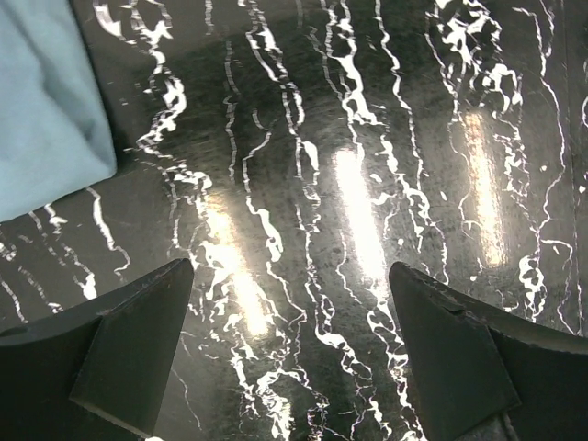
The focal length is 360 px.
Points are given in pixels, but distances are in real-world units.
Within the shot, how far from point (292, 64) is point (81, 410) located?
0.290 m

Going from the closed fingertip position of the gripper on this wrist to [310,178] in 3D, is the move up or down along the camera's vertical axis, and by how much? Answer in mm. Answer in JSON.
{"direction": "up", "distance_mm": 60}

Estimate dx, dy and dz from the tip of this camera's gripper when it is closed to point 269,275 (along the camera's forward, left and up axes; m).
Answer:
(0.197, 0.023, -0.030)

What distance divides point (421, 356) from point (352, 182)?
232 millimetres

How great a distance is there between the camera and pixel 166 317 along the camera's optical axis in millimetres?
122

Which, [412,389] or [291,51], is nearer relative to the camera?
[291,51]

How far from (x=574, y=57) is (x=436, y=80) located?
0.129 m

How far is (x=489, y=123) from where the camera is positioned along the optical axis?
32.8 centimetres

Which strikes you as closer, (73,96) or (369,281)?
(73,96)

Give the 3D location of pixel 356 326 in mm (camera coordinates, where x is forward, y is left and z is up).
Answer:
(368, -63, -106)

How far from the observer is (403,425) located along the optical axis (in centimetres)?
40.5

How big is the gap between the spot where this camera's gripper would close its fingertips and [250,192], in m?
0.187

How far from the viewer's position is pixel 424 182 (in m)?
0.337

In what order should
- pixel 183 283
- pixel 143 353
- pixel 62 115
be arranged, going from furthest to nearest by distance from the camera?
1. pixel 62 115
2. pixel 183 283
3. pixel 143 353

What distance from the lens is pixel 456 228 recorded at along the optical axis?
13.82 inches

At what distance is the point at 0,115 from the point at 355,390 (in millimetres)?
398

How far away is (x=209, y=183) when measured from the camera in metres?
0.320

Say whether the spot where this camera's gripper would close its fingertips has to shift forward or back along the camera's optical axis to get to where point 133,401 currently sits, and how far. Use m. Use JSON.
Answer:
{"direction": "back", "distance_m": 0.051}

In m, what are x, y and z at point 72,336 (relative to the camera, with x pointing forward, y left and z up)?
(0.072, 0.045, -0.023)

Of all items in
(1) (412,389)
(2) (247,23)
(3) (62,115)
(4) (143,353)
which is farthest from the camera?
(1) (412,389)

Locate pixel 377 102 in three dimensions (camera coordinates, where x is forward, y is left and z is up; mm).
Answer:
(316, -72, 107)

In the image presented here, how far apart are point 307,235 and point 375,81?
15.0cm

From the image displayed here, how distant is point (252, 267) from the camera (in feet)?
1.125

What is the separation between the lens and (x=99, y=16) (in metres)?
0.281

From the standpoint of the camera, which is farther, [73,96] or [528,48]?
[528,48]

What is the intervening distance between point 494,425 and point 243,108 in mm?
286

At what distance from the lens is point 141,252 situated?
33.0cm
